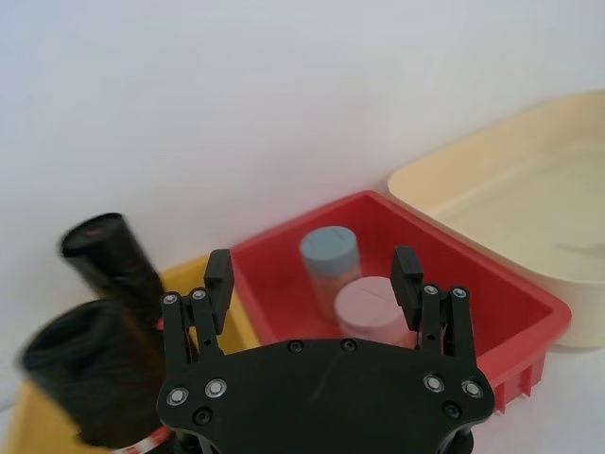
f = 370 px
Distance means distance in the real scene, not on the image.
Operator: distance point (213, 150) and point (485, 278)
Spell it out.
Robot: Twenty-seven centimetres
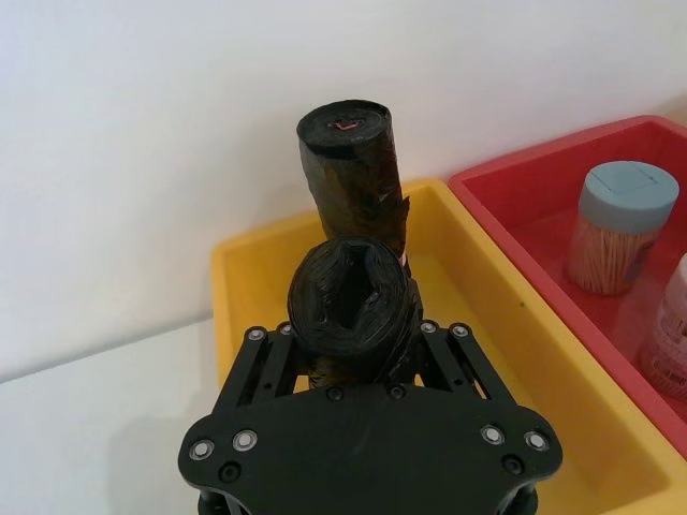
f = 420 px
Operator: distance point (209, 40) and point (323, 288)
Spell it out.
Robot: Nineteen centimetres
